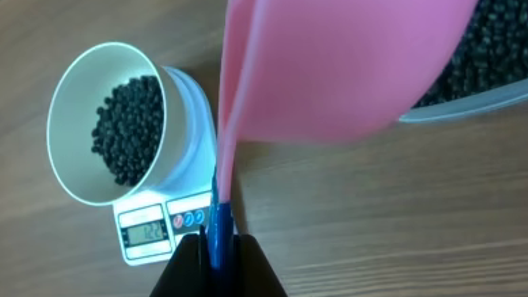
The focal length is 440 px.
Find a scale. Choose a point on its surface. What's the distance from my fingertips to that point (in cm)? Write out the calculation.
Where the fingertips would meet: at (219, 257), depth ≈ 9.5 cm
Scale: at (163, 213), depth ≈ 49.1 cm
Forward = object depth − fingertip depth = 49.1 − 9.5 = 39.6 cm
Right of the fingertips ≈ -6.4 cm
Down from the fingertips ≈ 9.7 cm
Total distance = √(forward² + right² + down²) = √(39.6² + (-6.4)² + 9.7²) = 41.3 cm
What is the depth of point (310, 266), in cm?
42.1
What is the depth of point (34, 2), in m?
0.712
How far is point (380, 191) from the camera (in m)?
0.399
